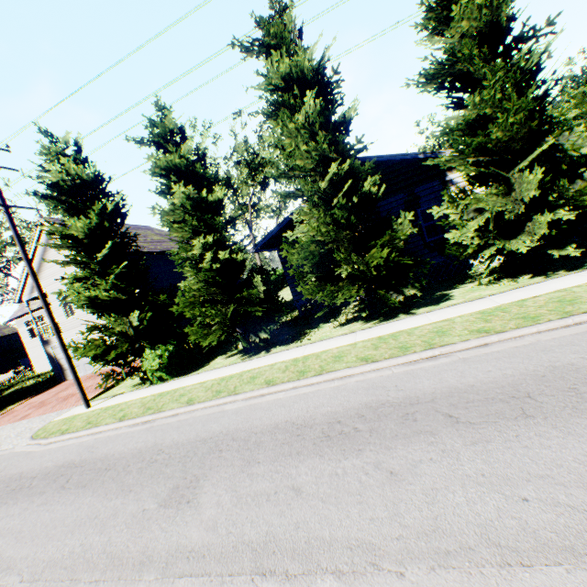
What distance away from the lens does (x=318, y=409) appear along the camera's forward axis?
5.85 metres

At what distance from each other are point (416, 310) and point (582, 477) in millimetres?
7845

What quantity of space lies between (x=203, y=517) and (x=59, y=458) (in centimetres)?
692

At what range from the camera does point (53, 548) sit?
14.6ft

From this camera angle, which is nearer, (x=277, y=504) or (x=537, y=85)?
(x=277, y=504)

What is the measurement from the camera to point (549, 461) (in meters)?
3.07

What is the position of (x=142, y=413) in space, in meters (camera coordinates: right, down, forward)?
(-4.74, 3.76, 9.22)

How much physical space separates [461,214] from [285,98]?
7164 millimetres

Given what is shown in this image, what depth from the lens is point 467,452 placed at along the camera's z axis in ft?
11.6

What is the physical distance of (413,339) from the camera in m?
7.47

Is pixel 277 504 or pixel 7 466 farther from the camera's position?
pixel 7 466

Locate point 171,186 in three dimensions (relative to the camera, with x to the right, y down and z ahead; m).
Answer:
(-4.92, -4.30, 11.80)

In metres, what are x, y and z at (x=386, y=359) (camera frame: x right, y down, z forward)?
(2.16, 1.54, 6.80)

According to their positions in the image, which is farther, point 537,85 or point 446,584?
point 537,85

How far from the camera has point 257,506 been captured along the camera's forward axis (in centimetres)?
385

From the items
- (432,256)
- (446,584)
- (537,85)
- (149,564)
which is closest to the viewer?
(446,584)

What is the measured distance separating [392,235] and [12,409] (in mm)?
25675

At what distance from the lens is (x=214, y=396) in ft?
27.6

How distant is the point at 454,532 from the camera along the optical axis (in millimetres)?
2707

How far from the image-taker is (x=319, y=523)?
3.29 meters

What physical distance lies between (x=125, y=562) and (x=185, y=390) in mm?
6607

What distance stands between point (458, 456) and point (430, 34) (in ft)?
41.0

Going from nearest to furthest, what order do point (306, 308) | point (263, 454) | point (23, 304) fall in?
point (263, 454), point (306, 308), point (23, 304)
